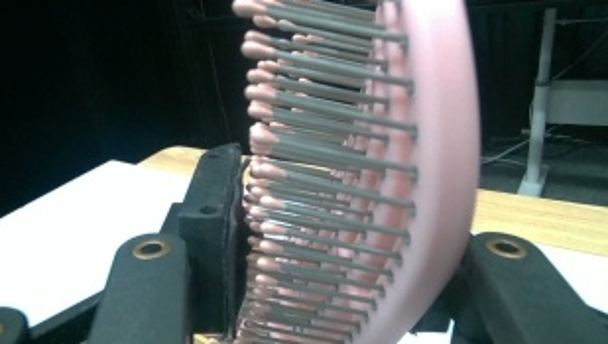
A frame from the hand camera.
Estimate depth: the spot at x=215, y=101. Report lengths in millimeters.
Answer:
That's 1397 millimeters.
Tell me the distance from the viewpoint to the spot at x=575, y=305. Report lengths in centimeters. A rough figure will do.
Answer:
Looks like 6 centimeters.
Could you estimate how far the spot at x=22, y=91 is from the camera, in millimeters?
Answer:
I'd say 995 millimeters.
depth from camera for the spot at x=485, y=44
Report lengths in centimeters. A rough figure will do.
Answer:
149 centimeters.
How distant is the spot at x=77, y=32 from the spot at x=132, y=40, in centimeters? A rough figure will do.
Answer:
Straight line: 18 centimeters.
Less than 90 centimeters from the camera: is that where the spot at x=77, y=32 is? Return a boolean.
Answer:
false
